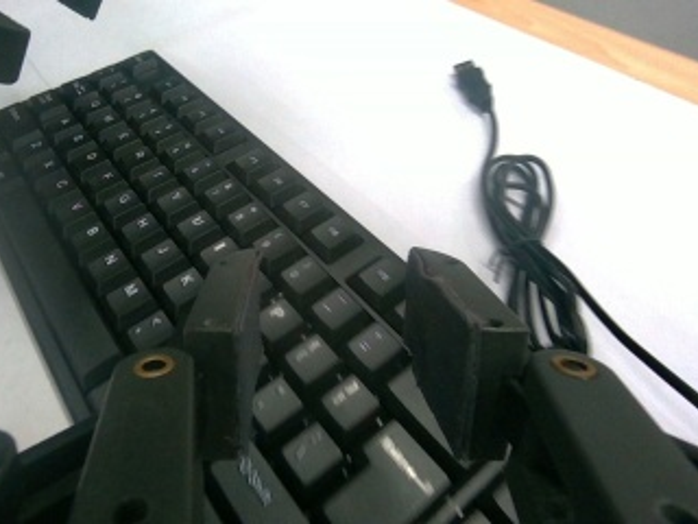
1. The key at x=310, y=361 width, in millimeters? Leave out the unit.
14
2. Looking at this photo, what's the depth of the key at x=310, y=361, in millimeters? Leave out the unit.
155
